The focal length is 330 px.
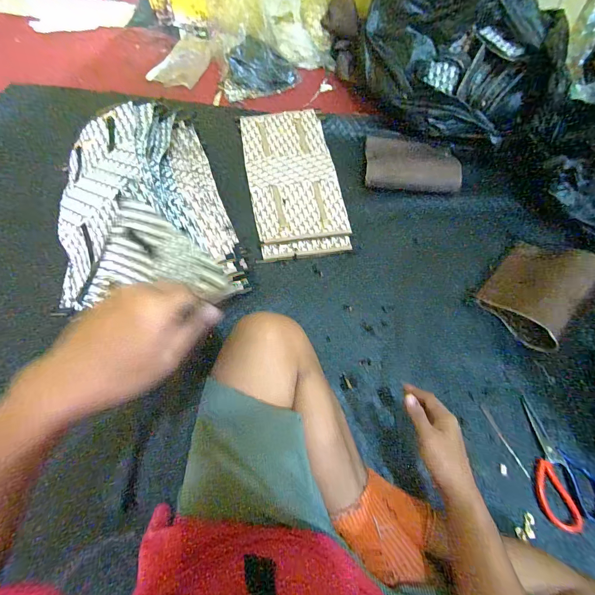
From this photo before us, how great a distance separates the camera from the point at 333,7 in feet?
3.380

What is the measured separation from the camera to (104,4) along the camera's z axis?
49.17 inches

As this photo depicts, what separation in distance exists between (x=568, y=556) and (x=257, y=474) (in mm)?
587

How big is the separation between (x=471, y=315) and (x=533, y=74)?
0.639 meters

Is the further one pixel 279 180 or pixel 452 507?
pixel 279 180

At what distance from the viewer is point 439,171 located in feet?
2.903

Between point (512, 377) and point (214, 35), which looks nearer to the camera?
point (512, 377)

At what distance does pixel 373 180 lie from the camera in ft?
2.860

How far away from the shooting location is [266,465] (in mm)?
443

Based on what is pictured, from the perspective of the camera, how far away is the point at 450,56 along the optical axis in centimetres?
82.9

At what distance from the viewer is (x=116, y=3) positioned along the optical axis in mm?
1264

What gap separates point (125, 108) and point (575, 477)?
1189 millimetres

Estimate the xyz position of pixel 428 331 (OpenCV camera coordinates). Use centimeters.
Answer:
(28.9, 7.4, 72.1)

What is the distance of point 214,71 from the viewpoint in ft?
3.427

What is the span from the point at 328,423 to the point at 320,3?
1.227 meters

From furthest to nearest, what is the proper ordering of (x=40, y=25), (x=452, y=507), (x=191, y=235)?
1. (x=40, y=25)
2. (x=191, y=235)
3. (x=452, y=507)

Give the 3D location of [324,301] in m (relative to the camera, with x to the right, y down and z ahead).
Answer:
(0.061, 0.009, 0.746)

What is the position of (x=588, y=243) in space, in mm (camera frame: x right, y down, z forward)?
(681, -127, 766)

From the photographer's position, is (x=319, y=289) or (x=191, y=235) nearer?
(x=191, y=235)

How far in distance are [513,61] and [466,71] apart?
114 millimetres

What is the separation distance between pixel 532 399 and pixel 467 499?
381 mm

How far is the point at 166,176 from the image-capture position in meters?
0.663

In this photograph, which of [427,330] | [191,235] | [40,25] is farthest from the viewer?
[40,25]
